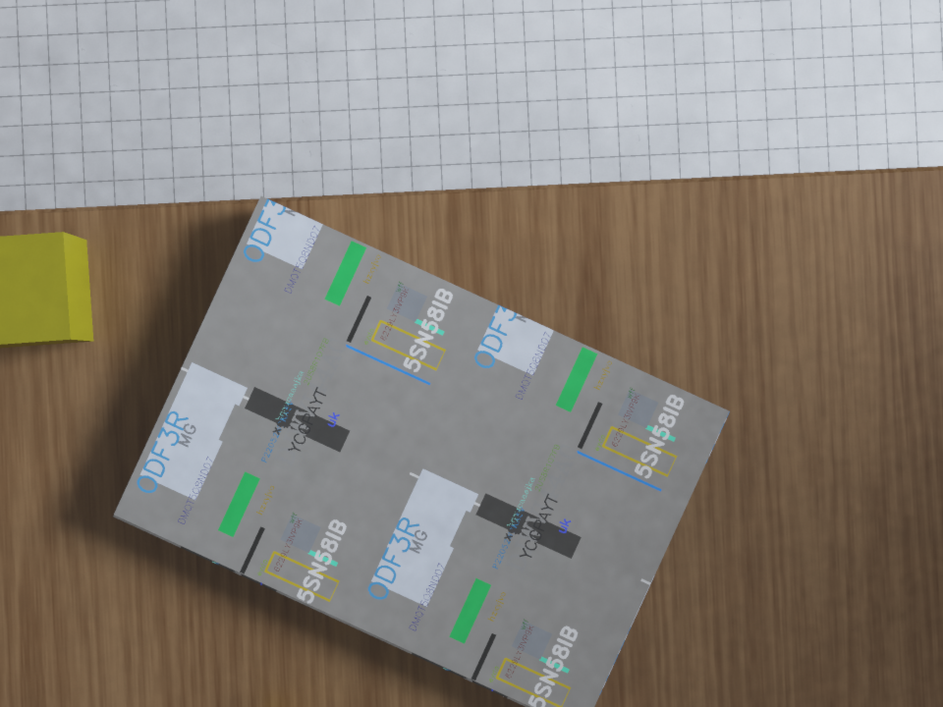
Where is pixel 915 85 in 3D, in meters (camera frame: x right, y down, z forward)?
(0.343, -0.207, 1.373)

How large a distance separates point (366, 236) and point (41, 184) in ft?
2.327

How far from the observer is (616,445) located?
2.305 ft

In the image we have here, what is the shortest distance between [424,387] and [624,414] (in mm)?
80

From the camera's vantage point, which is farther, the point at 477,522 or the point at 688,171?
the point at 688,171

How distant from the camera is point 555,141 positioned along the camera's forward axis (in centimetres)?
137.3

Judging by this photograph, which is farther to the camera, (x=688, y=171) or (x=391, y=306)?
(x=688, y=171)

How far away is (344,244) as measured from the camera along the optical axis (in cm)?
70.4

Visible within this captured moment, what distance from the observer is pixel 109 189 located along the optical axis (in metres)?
1.373

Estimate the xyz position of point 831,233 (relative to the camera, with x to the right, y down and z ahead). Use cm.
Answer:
(14.8, -5.0, 73.1)

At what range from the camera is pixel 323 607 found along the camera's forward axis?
0.702m

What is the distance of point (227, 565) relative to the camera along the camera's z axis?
702 mm

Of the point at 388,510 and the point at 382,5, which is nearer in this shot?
the point at 388,510

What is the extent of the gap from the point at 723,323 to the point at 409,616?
176 millimetres

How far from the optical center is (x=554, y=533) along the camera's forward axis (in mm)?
702

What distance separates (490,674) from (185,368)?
0.561 ft

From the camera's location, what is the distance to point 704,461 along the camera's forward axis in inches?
27.66

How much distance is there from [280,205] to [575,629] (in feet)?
0.672

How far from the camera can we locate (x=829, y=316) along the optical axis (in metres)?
0.730

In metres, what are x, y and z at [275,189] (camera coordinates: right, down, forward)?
(-0.152, -0.127, 1.373)

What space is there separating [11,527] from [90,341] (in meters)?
0.084
